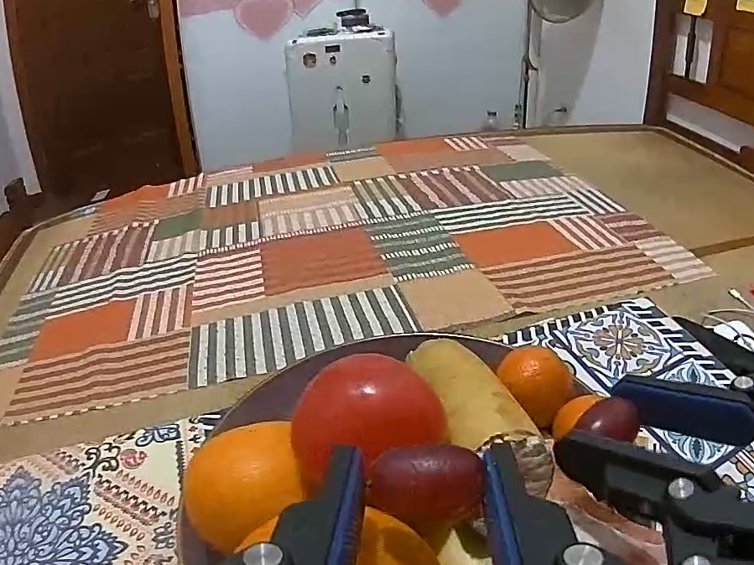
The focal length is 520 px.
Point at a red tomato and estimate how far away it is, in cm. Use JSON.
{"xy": [367, 414], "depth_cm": 14.3}
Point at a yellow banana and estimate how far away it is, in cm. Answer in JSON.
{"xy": [468, 397], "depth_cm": 18.0}
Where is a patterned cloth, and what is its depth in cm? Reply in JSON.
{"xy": [7, 544], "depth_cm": 18.4}
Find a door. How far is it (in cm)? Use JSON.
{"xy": [91, 15], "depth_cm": 170.1}
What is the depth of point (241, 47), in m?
1.645
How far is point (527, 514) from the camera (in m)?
0.092
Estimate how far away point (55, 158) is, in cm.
201.2
